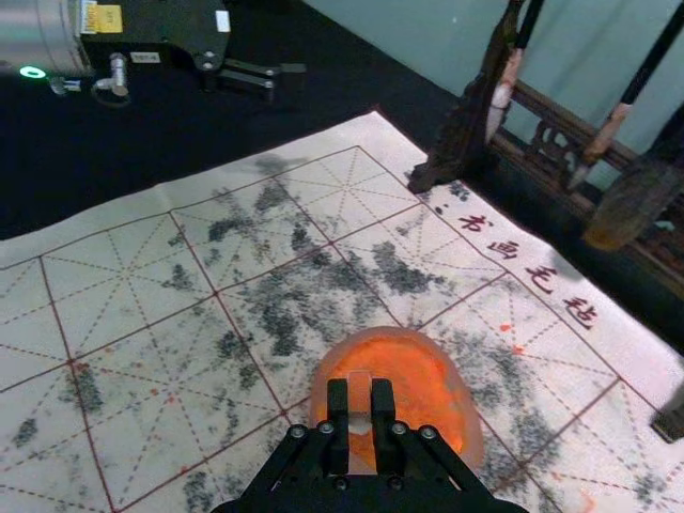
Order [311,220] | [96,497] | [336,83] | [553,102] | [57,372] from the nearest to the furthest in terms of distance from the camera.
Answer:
[96,497] < [57,372] < [553,102] < [311,220] < [336,83]

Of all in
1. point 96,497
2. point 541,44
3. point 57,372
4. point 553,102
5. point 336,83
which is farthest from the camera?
point 336,83

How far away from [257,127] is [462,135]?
0.209m

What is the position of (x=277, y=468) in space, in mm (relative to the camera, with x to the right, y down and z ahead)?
(-18, 60, 118)

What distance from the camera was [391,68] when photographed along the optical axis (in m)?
0.536

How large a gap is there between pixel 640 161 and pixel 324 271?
20.8 cm

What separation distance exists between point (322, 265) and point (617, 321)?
8.51 inches

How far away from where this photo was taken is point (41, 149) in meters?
0.390

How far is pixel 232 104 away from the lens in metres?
0.463

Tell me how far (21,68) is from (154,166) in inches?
4.92

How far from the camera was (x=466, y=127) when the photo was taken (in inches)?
13.84

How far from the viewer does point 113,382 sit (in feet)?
0.834

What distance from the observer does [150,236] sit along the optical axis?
33.1 centimetres

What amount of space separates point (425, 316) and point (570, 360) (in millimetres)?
98

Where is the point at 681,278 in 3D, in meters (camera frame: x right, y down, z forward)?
(0.207, 0.013, 0.253)

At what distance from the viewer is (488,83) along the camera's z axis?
318 millimetres

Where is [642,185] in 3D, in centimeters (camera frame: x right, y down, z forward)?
(16.6, -3.9, 22.7)

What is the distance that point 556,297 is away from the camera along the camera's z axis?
30.8 centimetres

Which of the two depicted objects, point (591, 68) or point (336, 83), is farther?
point (336, 83)

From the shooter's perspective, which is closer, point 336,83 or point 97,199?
point 97,199

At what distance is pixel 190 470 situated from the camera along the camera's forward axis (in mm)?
226

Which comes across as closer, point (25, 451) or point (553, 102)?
point (25, 451)

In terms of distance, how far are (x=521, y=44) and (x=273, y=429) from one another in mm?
293
